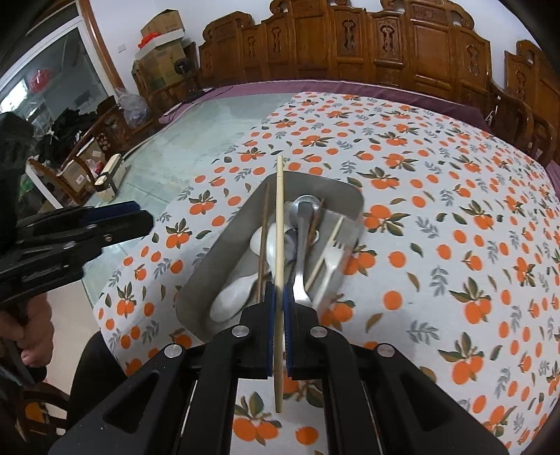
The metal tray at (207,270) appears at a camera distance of 21.3 centimeters.
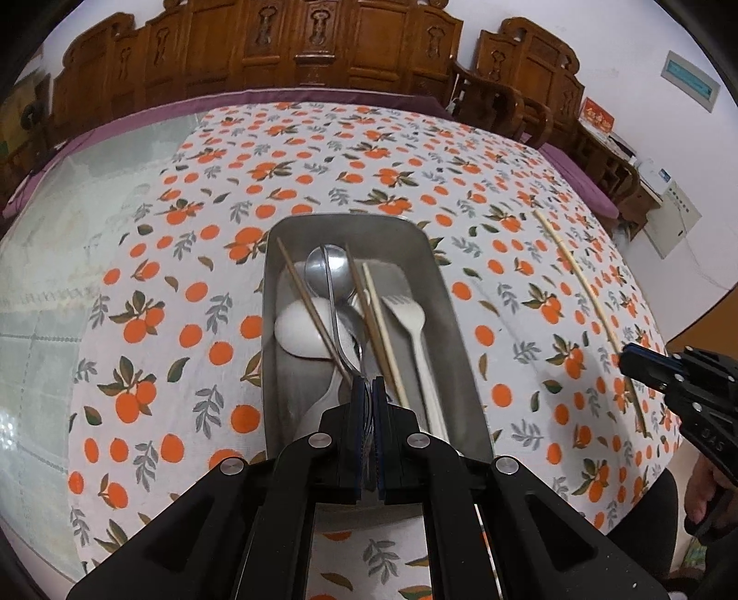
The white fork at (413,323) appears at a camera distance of 21.0 centimeters.
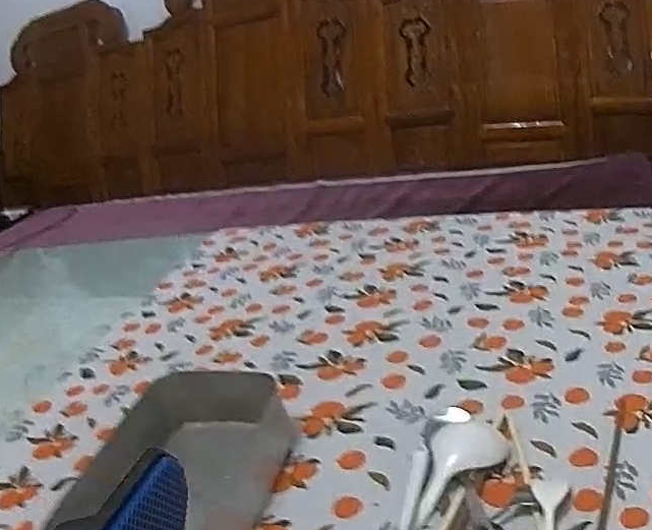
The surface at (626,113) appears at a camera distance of 130.8 centimeters.
